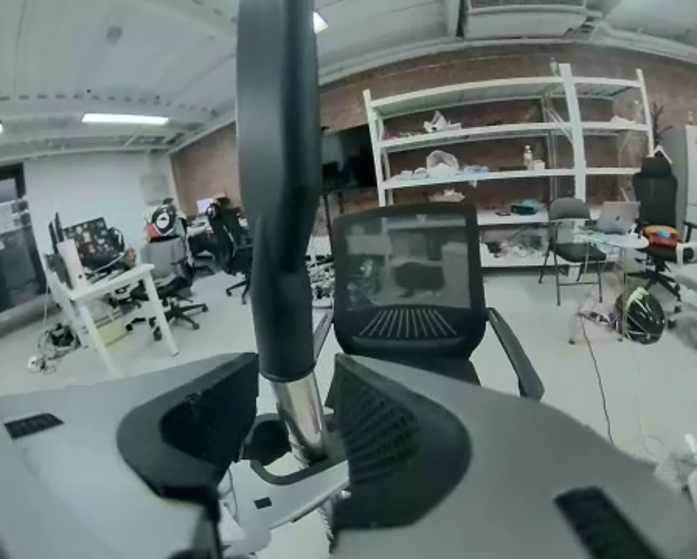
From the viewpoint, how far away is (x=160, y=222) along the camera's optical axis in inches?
72.79

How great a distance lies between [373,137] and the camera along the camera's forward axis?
223.4 cm

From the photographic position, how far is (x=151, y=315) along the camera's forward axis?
216.8 cm

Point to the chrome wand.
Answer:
(297, 418)

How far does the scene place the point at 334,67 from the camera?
8.276ft

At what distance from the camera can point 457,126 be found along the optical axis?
212.0 centimetres

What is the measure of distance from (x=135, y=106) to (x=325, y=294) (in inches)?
157.12

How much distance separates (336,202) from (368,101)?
1.454 meters

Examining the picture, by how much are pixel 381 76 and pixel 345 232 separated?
303.8cm

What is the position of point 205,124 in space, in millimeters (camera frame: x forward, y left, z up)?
(3487, 2759, 3069)

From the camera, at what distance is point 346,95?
2.719m

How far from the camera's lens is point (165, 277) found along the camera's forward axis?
1.876 m

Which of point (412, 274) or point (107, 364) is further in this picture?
point (107, 364)

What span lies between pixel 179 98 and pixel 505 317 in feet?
16.263

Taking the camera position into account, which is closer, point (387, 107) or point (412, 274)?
point (412, 274)

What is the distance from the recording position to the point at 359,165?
8.730 feet

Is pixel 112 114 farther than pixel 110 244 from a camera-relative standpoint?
Yes

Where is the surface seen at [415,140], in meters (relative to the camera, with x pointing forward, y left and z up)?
(2.155, -0.728, 1.369)
